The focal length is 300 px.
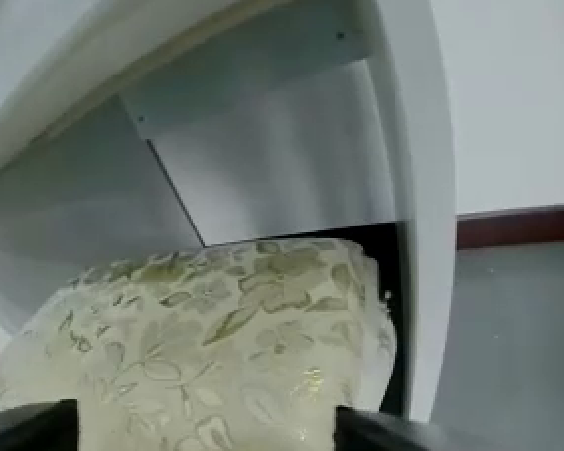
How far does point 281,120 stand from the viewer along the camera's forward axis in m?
0.681

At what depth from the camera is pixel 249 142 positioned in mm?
729

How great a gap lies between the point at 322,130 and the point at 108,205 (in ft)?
1.775

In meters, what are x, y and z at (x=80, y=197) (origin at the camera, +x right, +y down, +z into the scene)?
(-0.450, -0.073, 0.580)

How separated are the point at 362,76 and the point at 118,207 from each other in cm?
63.7

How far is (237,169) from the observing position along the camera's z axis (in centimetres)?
78.4

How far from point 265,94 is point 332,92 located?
0.472ft

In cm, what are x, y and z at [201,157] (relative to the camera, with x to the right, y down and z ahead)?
(-20.9, -18.4, 77.9)

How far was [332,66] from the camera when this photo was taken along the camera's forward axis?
23.06 inches

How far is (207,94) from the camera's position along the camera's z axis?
66.3cm

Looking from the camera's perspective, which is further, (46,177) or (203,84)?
(203,84)

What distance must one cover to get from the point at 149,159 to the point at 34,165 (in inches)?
14.10

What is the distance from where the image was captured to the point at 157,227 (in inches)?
32.51

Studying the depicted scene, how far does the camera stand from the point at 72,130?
56.0cm

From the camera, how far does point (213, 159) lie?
2.551ft
